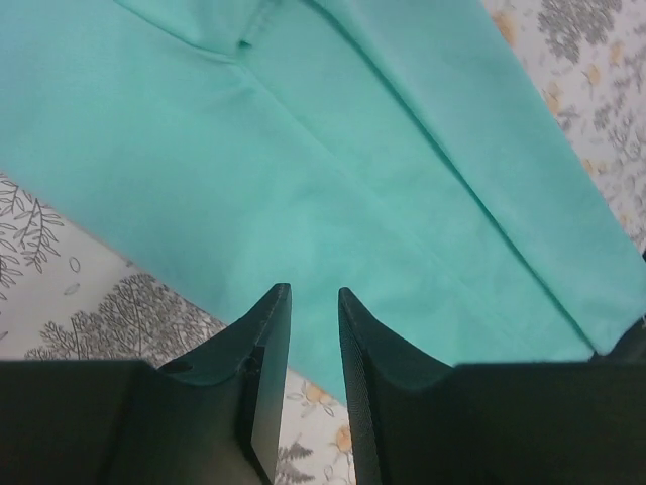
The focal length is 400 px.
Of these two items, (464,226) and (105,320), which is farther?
(464,226)

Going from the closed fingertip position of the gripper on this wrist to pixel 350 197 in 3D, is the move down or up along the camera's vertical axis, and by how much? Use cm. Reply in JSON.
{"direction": "up", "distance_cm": 4.7}

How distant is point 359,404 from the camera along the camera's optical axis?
0.080m

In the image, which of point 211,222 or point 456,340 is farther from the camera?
point 456,340

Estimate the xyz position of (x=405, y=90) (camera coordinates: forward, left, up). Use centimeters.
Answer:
(23.7, -5.4, 9.3)

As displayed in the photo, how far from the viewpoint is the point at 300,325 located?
23.4 centimetres

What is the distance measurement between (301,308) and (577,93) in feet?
0.853

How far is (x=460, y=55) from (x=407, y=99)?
4.9cm

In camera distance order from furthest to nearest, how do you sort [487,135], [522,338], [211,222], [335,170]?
1. [522,338]
2. [487,135]
3. [335,170]
4. [211,222]

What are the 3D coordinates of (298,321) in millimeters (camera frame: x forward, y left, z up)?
(233, 10, -44)

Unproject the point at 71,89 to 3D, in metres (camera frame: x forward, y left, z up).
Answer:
(0.176, 0.109, 0.070)

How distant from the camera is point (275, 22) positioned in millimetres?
204

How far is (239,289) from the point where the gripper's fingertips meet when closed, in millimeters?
79

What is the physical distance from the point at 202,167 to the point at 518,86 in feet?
0.715

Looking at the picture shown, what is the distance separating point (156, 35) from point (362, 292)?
17.6cm

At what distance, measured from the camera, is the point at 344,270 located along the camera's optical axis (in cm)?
24.0

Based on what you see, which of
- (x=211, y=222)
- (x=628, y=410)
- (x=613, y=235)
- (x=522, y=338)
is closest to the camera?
(x=628, y=410)

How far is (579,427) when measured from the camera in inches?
1.19

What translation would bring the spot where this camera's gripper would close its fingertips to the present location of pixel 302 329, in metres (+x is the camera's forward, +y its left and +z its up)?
(0.086, 0.006, -0.032)

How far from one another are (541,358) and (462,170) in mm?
176

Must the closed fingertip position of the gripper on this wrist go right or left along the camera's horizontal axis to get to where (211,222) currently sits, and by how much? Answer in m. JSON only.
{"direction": "left", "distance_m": 0.053}

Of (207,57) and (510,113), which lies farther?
(510,113)

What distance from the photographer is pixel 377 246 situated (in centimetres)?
24.5

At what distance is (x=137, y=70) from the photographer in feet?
0.604

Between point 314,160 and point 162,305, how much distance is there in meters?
0.113

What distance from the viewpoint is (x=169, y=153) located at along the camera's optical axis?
194 millimetres

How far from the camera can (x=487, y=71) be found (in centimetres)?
25.6
